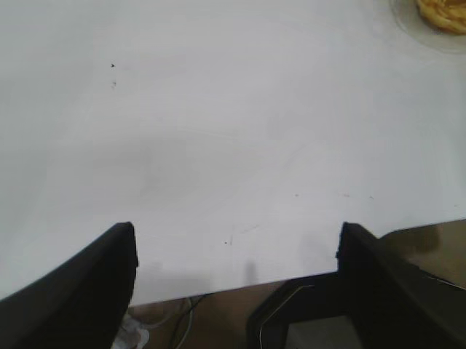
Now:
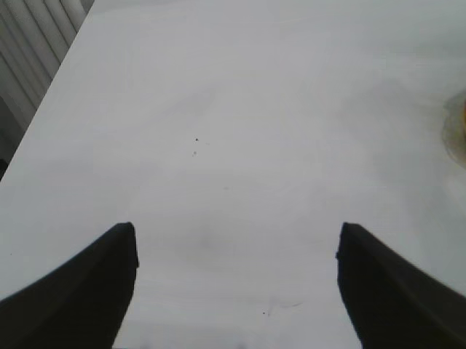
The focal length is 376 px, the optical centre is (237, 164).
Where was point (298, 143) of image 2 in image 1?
[231, 47]
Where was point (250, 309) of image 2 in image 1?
[211, 243]
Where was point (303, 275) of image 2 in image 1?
[260, 196]
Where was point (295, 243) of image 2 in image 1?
[246, 164]
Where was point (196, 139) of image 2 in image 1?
[112, 65]
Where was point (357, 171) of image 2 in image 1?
[301, 68]
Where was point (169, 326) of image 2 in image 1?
hidden
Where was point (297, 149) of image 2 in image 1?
[232, 54]
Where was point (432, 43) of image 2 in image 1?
out of view
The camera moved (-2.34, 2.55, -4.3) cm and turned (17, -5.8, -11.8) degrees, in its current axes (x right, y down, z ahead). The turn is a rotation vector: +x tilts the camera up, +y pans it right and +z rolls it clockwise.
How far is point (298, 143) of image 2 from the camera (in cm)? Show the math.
In image 1: (231, 47)
Lens distortion: small
Corrected for the turn = (231, 47) rotated by (-17, 5.8, 11.8) degrees = (280, 166)
Parallax in y = 166 − 143 = 23 px
Pixels from centre = 166 − 164 = 2 px
Depth = (focal length × move down − pixels from centre × move ahead) / parallax = (376 × 2.55 − 2 × (-4.3)) / 23 = (958.8 − (-8.6)) / 23 = 967.4 / 23 = 42.1 cm
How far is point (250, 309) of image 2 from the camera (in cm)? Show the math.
In image 1: (211, 243)
Lens distortion: small
Corrected for the turn = (211, 243) rotated by (-17, 5.8, 11.8) degrees = (219, 366)
Parallax in y = 366 − 309 = 57 px
Pixels from centre = 366 − 164 = 202 px
Depth = (focal length × move down − pixels from centre × move ahead) / parallax = (376 × 2.55 − 202 × (-4.3)) / 57 = (958.8 − (-868.6)) / 57 = 1827.4 / 57 = 32.1 cm
